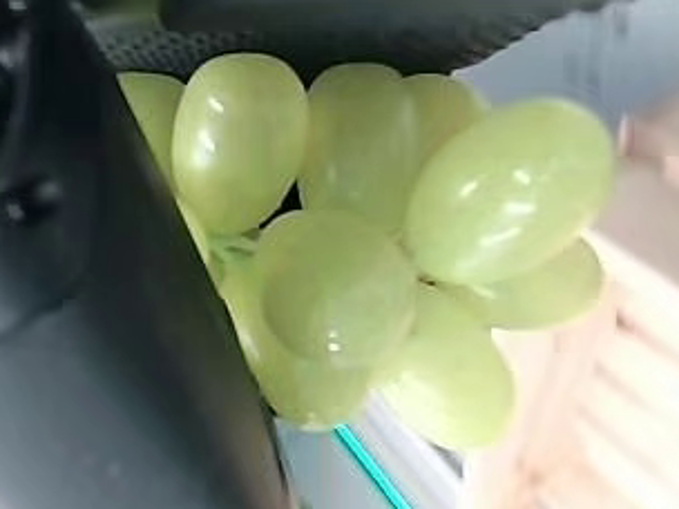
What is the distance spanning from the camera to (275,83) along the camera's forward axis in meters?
0.10

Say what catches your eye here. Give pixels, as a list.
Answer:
- grapes (374,242)

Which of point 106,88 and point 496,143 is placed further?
point 496,143

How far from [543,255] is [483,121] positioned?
0.02 m

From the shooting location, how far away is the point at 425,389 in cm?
11.1

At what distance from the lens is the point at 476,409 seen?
11.3 cm

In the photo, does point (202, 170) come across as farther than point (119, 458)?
Yes

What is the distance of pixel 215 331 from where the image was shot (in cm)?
7.6

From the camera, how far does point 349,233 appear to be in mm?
98

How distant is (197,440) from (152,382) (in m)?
0.01

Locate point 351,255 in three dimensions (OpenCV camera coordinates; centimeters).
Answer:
(0.1, 0.0, 9.7)

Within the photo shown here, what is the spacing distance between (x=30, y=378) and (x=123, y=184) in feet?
0.07

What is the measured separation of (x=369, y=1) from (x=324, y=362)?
50 millimetres

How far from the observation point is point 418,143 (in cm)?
10.7

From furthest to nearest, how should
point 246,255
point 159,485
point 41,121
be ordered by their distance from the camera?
point 246,255, point 159,485, point 41,121

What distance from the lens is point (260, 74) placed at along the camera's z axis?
97mm

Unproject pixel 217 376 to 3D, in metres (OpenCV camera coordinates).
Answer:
(-0.014, 0.014, 0.075)

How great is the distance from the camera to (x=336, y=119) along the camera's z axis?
10.4 centimetres
